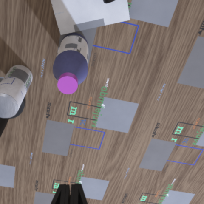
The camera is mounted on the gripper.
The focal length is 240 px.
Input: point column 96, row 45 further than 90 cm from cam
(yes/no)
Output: No
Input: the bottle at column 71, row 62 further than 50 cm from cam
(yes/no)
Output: No
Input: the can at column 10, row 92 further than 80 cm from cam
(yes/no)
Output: No
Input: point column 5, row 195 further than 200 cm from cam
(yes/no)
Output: No
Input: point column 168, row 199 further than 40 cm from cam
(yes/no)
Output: Yes
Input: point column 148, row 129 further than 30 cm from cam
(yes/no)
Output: Yes
